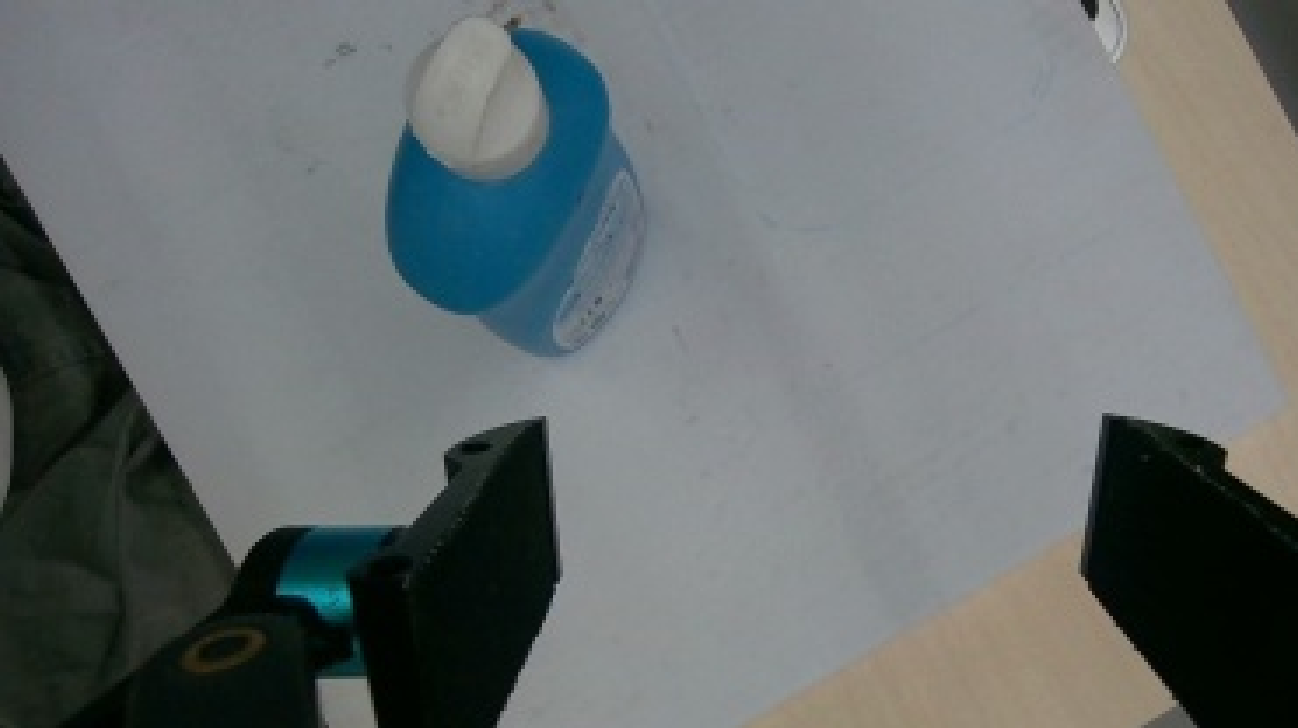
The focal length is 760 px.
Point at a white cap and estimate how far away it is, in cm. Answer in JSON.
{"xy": [477, 99], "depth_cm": 17.7}
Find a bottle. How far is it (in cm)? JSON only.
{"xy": [512, 197], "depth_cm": 20.3}
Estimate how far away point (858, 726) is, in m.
0.393
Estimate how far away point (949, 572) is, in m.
0.383
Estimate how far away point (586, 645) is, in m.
0.369
